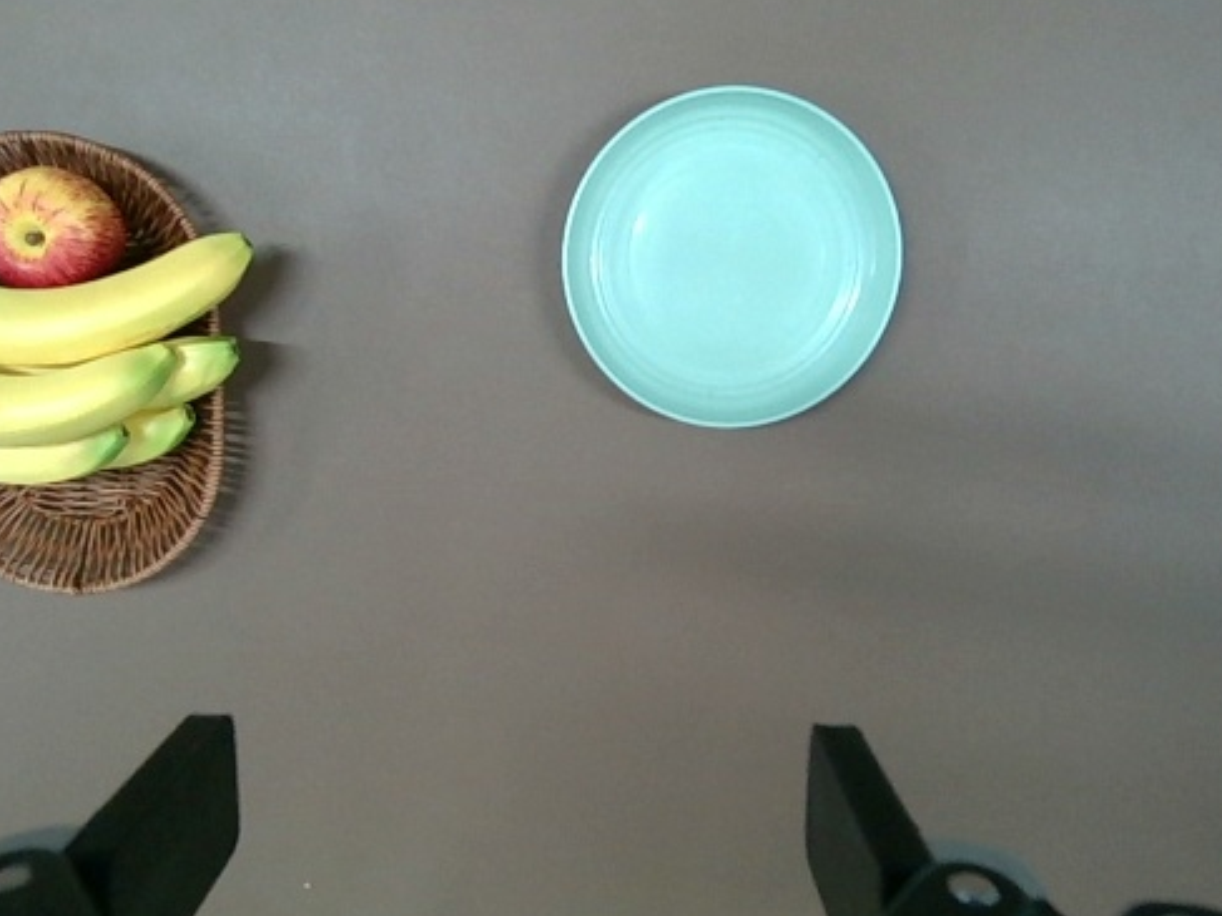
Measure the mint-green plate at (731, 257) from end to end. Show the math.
Physical span ~ 19.8 cm
Opposite edges: (731, 86), (731, 425)
Span in pixels = 425 - 86 = 339 px
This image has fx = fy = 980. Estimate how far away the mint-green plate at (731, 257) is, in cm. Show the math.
Distance = focal length * physical span / span in pixels = 980 * 19.8 / 339 = 57.2 cm
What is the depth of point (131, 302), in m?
0.529
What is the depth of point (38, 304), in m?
0.526
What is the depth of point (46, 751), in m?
0.660
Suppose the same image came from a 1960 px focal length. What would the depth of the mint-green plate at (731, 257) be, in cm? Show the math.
Distance = focal length * physical span / span in pixels = 1960 * 19.8 / 339 = 114.5 cm
